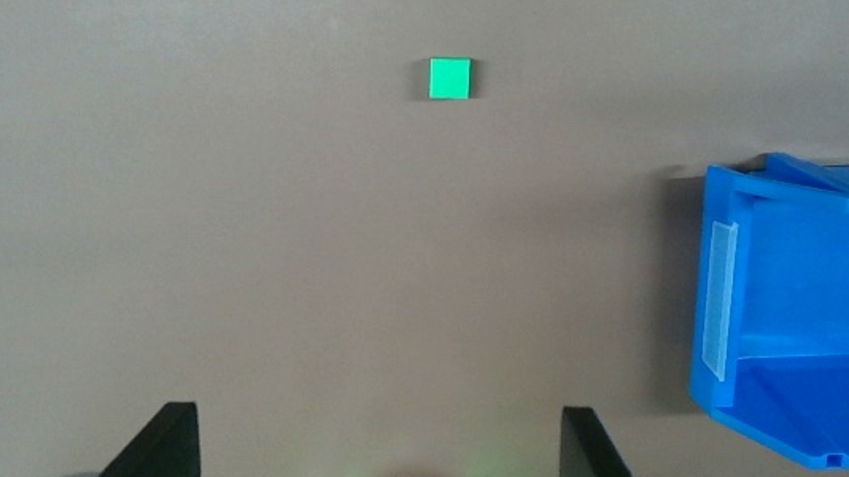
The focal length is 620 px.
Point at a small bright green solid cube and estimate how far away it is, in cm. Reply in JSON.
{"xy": [449, 70], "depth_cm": 55.4}
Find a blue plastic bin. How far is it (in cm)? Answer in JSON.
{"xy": [808, 331], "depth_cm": 63.9}
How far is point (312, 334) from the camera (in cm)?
67.6
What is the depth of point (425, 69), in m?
0.587
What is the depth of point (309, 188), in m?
0.628
